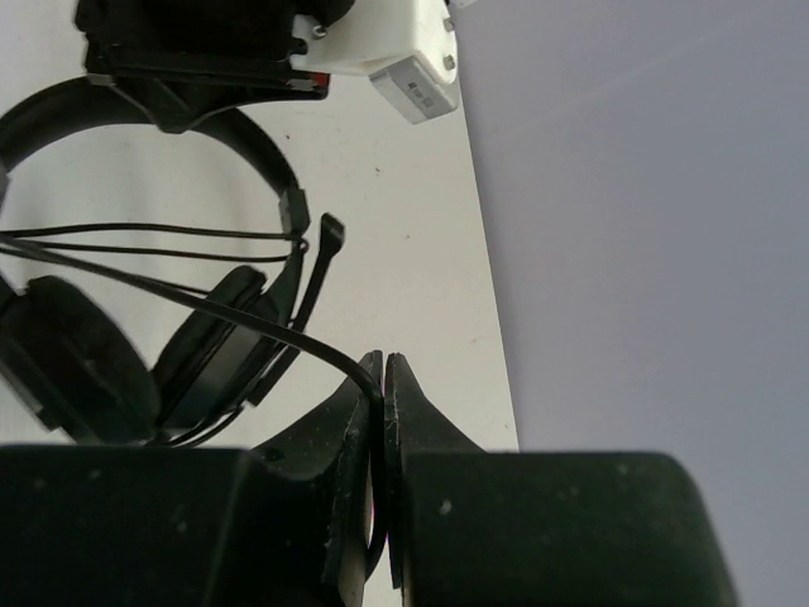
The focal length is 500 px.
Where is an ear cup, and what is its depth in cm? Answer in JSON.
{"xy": [119, 372], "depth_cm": 23.1}
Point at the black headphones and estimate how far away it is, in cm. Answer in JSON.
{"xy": [73, 367], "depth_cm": 22.5}
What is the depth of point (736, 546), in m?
0.54
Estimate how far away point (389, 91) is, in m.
0.21
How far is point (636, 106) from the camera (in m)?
0.61
